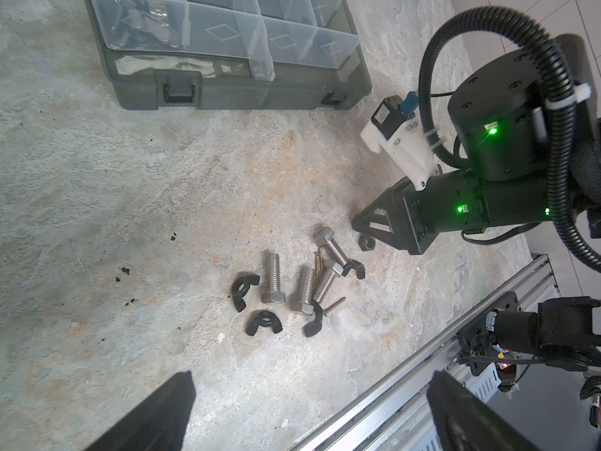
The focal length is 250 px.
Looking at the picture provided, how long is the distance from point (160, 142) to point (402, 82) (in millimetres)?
426

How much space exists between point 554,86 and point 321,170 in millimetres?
235

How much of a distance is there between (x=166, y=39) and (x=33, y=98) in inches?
4.86

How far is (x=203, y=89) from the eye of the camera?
0.255 m

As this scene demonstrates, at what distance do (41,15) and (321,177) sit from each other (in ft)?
0.984

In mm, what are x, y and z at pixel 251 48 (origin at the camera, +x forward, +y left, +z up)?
(305, 55, 190)

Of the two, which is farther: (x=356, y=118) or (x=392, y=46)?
(x=392, y=46)

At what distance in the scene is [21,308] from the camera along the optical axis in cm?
19.6

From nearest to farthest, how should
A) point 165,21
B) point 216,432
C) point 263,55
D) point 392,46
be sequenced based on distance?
1. point 216,432
2. point 165,21
3. point 263,55
4. point 392,46

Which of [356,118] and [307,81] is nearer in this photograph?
[307,81]

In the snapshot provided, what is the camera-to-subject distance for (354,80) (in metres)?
0.373

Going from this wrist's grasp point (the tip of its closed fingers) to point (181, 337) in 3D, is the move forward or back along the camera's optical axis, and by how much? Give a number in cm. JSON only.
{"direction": "forward", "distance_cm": 14.4}

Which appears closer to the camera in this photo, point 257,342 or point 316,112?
point 257,342

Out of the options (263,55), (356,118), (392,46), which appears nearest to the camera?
(263,55)

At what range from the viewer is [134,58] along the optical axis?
0.886 ft

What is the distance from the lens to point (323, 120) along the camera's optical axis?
368 mm

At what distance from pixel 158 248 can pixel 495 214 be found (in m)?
0.315

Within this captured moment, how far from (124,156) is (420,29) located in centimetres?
60.5

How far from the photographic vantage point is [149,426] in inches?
2.57

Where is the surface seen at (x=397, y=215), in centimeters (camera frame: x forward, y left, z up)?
(27.4, -10.8, 0.9)

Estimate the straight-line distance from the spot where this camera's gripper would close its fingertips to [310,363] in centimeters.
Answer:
21.4

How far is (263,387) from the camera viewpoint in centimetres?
25.6

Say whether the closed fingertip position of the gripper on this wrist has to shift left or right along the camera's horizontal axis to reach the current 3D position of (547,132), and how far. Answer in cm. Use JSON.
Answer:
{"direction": "right", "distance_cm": 16.6}

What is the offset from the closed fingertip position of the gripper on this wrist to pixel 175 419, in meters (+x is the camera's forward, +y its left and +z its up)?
(-0.015, 0.042, 0.001)

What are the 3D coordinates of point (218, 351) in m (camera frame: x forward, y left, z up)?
(0.245, 0.080, -0.116)

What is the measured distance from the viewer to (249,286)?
255 millimetres

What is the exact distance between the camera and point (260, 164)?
1.013 feet
